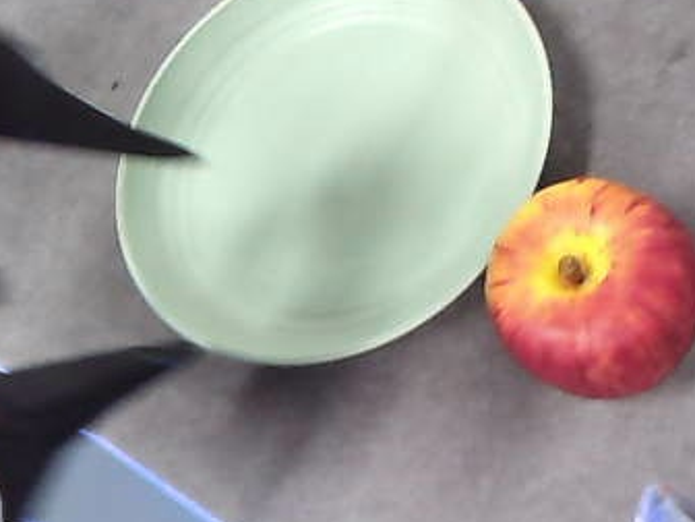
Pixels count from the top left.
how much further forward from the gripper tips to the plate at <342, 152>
Around 30.9 centimeters
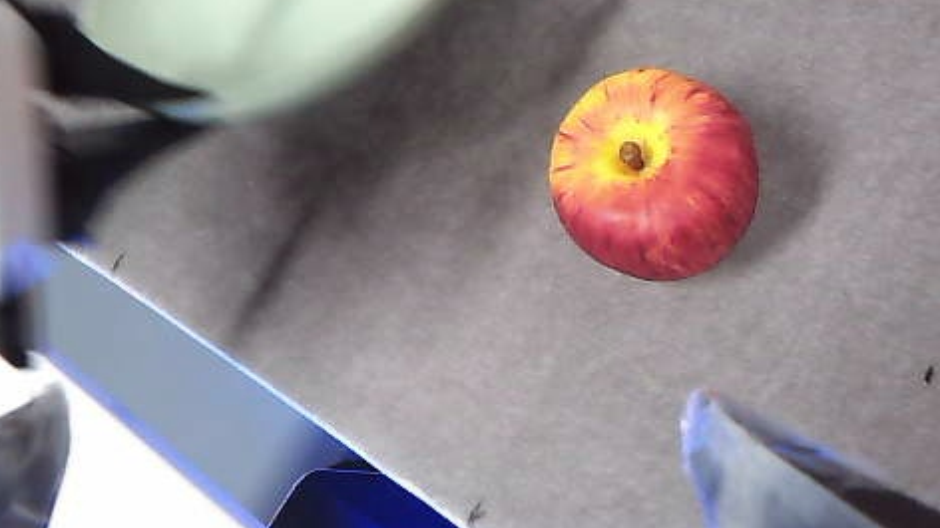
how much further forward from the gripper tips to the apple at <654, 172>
Around 16.8 centimeters
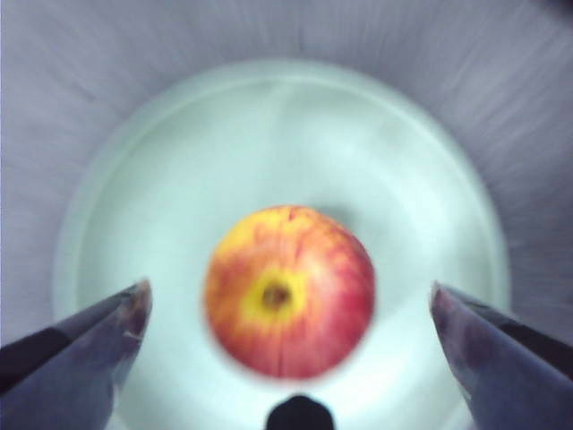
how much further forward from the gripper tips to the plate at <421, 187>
Around 7.0 centimeters
